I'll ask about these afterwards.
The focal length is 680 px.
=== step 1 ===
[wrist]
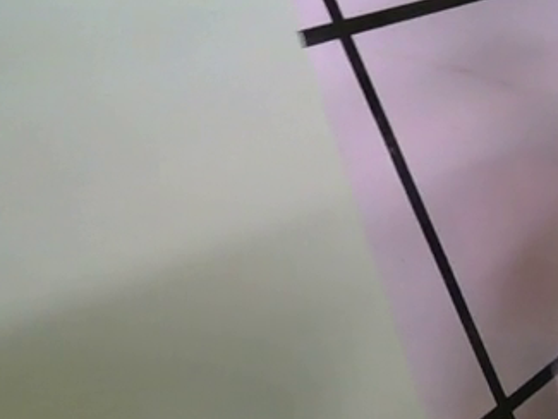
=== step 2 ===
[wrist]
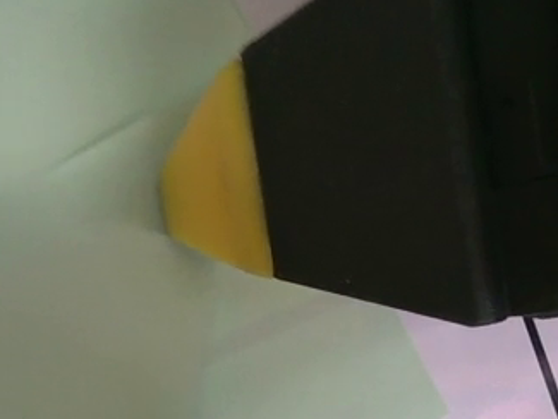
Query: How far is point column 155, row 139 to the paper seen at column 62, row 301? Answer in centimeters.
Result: Roughly 3.8 cm in a straight line.
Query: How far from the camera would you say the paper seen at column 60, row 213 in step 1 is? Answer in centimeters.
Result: It's roughly 12.4 cm from the lens.
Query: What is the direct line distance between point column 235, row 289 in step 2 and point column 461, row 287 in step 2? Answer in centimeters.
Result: The distance is about 6.3 cm.
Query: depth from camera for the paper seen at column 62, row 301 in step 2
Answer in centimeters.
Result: Roughly 13.1 cm.
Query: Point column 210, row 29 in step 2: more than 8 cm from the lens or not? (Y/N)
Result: Y
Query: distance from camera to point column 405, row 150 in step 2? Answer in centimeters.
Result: The camera is 9.8 cm from point column 405, row 150 in step 2.
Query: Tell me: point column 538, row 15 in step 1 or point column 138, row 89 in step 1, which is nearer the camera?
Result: The closer one is point column 138, row 89 in step 1.
